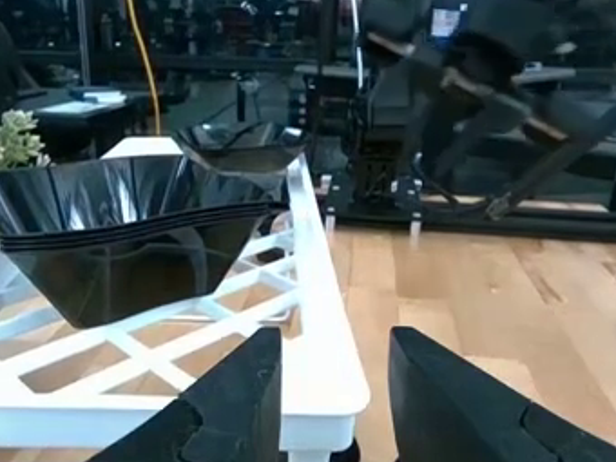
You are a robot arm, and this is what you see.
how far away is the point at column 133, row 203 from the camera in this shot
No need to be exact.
Maybe 24 cm.
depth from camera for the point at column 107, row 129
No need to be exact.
It's 216 cm away.
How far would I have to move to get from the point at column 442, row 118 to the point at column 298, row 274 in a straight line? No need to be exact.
About 29 cm.
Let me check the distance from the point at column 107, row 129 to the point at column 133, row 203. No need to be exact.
About 207 cm apart.
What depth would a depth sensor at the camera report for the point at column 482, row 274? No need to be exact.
63 cm, roughly.
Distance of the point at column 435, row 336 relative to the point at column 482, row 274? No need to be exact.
That's roughly 16 cm.
